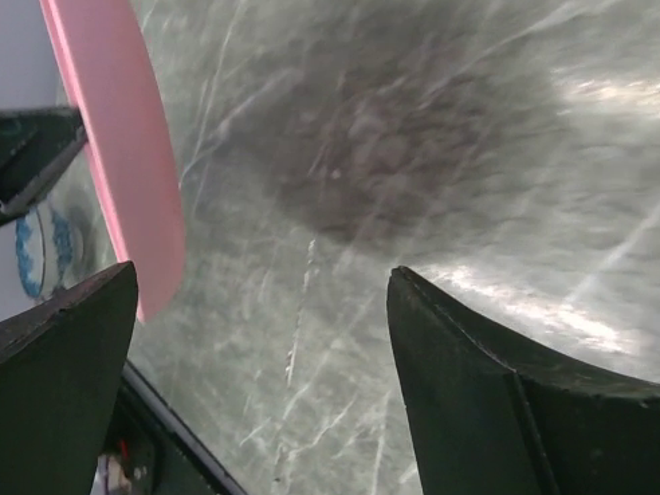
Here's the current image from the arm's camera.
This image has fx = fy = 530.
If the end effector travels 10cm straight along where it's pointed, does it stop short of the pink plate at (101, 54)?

No.

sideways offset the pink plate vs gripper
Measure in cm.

5.8cm left.

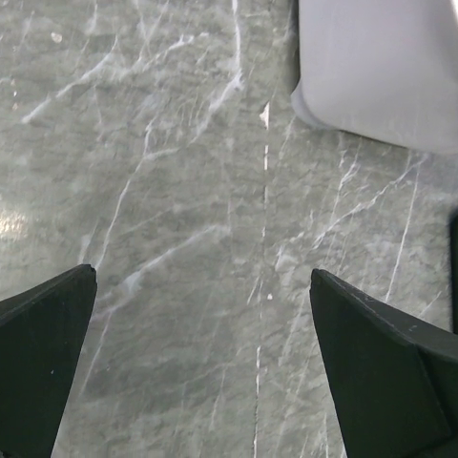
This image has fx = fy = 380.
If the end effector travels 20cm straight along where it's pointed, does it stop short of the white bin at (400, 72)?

No.

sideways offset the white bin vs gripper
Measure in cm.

12.4cm right.

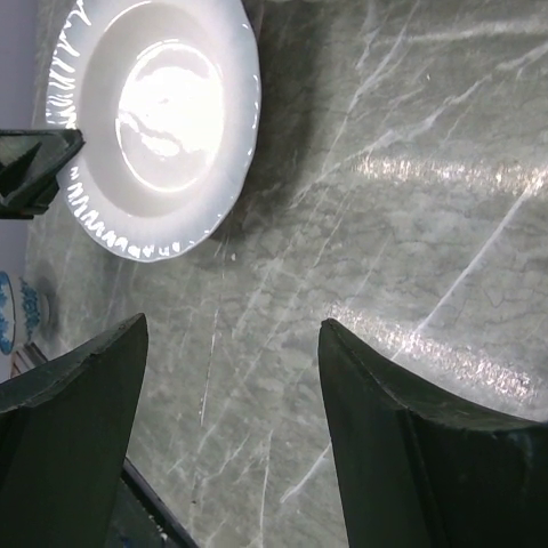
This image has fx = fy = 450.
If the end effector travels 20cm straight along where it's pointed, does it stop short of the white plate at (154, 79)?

Yes.

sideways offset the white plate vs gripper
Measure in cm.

6.6cm left.

